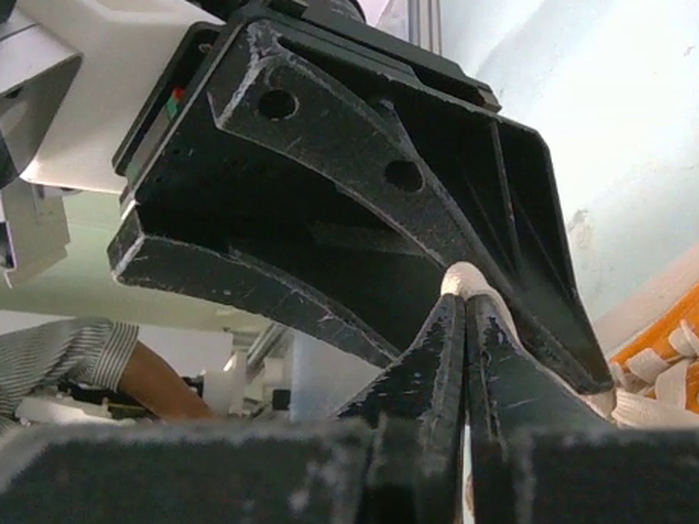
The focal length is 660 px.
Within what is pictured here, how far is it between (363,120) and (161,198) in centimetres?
5.8

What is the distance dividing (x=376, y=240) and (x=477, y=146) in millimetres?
46

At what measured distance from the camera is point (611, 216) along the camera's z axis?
33.3cm

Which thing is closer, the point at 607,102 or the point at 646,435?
the point at 646,435

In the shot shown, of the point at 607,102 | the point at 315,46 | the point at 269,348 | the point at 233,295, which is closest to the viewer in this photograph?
the point at 315,46

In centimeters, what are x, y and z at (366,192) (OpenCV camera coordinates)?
(0.4, -1.6, 15.3)

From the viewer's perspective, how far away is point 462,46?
562 mm

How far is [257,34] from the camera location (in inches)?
5.35

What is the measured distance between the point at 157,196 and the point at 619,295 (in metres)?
0.239

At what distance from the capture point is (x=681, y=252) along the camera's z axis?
11.01 inches

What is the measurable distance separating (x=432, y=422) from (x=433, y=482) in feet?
0.108

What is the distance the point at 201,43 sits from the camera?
6.03 inches

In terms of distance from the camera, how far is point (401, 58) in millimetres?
171

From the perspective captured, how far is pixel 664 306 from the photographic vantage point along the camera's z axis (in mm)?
232

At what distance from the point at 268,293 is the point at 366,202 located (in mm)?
43

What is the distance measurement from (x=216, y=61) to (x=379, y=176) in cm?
4.2

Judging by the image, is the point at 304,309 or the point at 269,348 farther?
the point at 269,348

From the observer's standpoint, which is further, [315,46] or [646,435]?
[315,46]

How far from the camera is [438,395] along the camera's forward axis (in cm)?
8.6

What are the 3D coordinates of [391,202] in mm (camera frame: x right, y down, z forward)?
(10, -14, 154)

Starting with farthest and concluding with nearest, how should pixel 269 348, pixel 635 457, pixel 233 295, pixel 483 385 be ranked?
pixel 269 348
pixel 233 295
pixel 483 385
pixel 635 457

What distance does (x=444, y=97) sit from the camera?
0.166 metres

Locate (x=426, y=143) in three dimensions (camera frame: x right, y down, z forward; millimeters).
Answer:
(21, -32, 173)
